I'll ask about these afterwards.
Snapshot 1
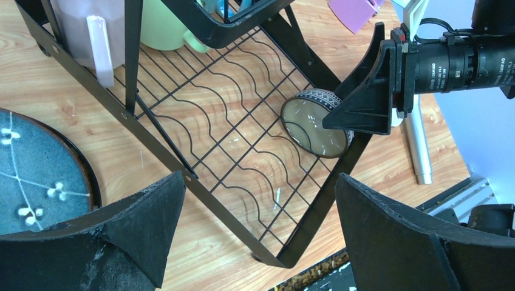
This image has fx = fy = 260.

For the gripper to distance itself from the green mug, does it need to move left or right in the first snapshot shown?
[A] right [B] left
[A]
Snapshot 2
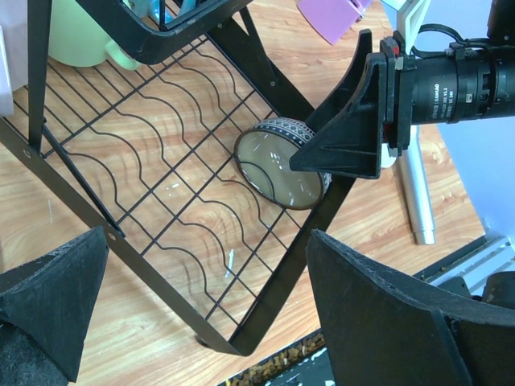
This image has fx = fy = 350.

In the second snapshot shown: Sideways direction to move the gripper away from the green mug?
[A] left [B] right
[B]
